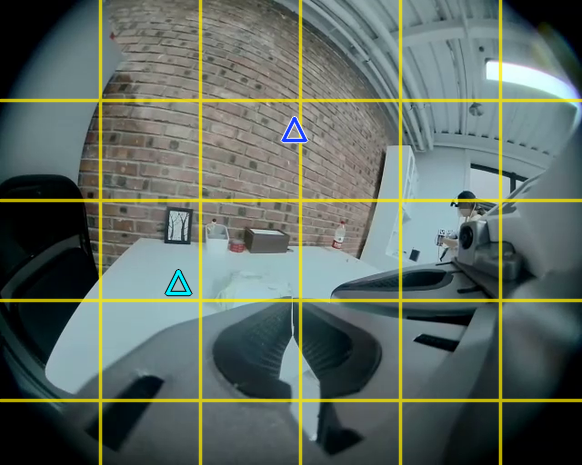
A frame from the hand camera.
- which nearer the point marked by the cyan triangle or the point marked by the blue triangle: The point marked by the cyan triangle.
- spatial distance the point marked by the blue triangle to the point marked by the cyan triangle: 85.8 centimeters.
